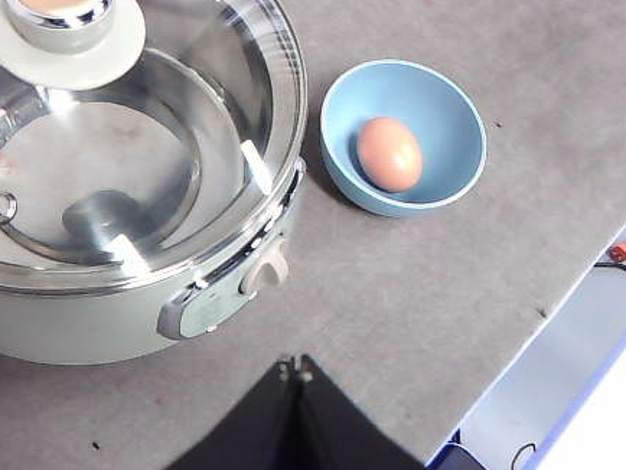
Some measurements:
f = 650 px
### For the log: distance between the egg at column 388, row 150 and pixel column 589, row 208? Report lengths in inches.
7.1

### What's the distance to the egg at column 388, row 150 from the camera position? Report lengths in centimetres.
47.1

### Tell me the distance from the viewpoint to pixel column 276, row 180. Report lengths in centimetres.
33.4

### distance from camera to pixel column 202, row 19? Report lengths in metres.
0.407

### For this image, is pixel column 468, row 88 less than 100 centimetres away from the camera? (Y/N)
Y

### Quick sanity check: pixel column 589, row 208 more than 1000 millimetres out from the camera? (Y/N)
N

